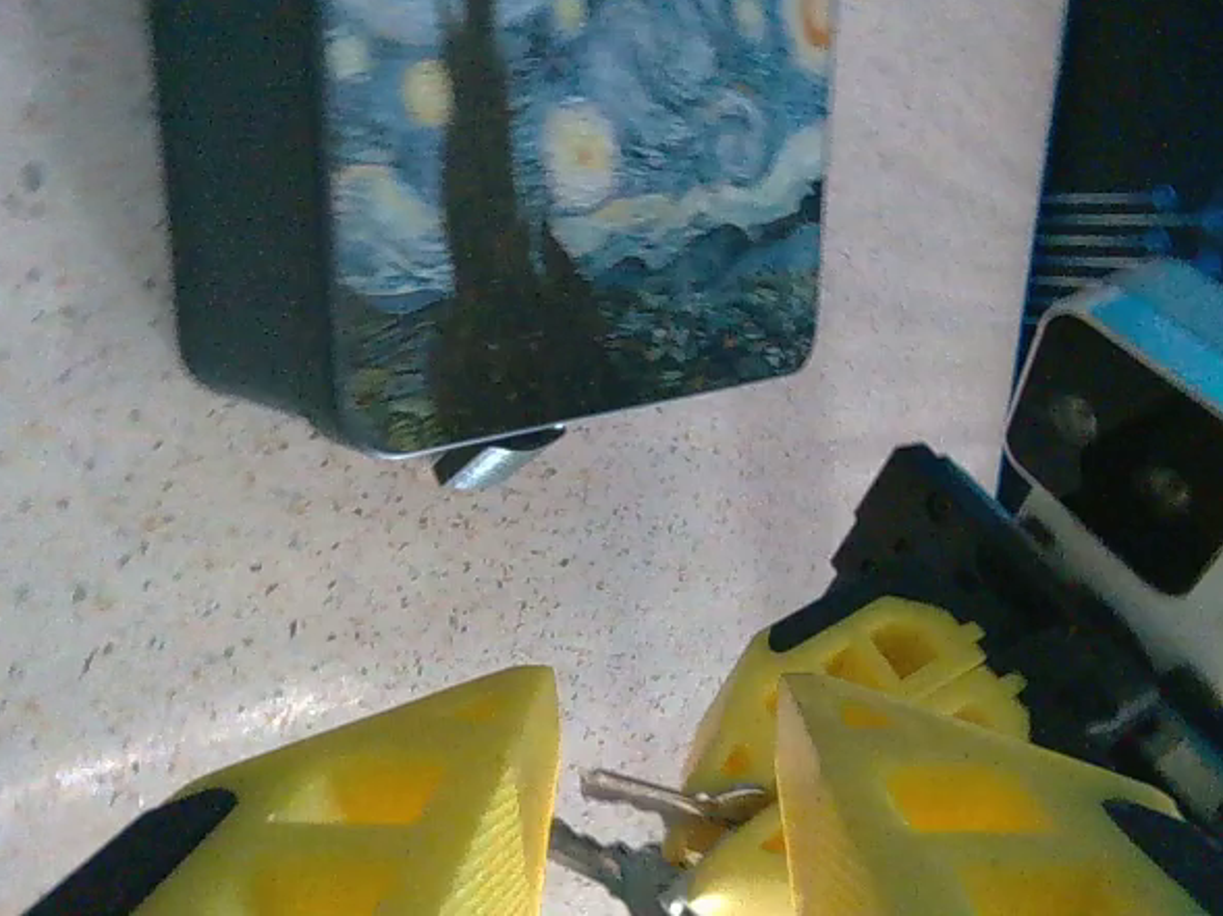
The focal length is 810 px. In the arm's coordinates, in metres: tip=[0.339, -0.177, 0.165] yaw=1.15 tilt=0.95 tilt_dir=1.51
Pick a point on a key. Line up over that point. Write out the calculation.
Key: at (740, 802)
Where the gripper would land: (143, 491)
Error right in the image ≈ 0.033 m
Error up in the image ≈ -0.035 m
Image right, in the arm's axes = (cos(yaw), sin(yaw)) = (cos(1.15), sin(1.15)) = (0.408, 0.913)
Image up, in the arm's axes = (-sin(yaw), cos(yaw)) = (-0.913, 0.408)
Move = error right × image right + error up × image up = 0.033 × (0.408, 0.913) + (-0.035) × (-0.913, 0.408) = (0.045, 0.016) m
New position = tip + move = (0.339, -0.177) + (0.045, 0.016) = (0.384, -0.161) m
Distance to move = √(0.045² + 0.016²) = 0.048 m
Lined up already (within 0.02 m)? 0.048 ≥ 0.02, so no
